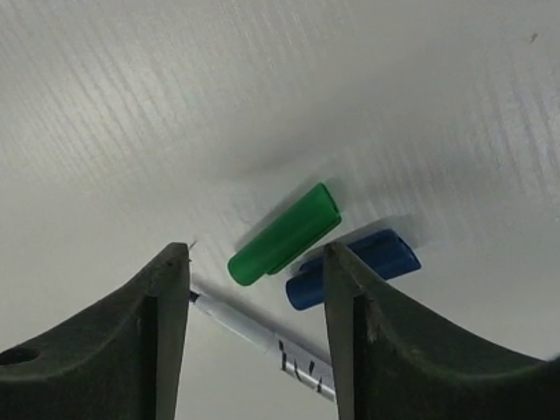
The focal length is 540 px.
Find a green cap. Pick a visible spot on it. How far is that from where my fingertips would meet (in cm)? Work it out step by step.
Where the fingertips would meet: pixel (255, 254), depth: about 15.0 cm
Green cap: pixel (285, 235), depth: about 16.4 cm
Forward = object depth - fingertip depth = 16.4 - 15.0 = 1.4 cm
Right of the fingertips: about 0.9 cm
Down from the fingertips: about -0.4 cm
Straight-line distance = sqrt(forward^2 + right^2 + down^2) = sqrt(1.4^2 + 0.9^2 + (-0.4)^2) = 1.7 cm
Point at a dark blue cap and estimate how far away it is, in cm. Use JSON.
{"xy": [388, 255], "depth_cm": 16.0}
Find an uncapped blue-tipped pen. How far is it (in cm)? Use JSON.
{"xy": [256, 334], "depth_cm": 18.8}
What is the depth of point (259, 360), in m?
0.194
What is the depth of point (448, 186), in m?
0.157
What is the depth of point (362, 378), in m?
0.091
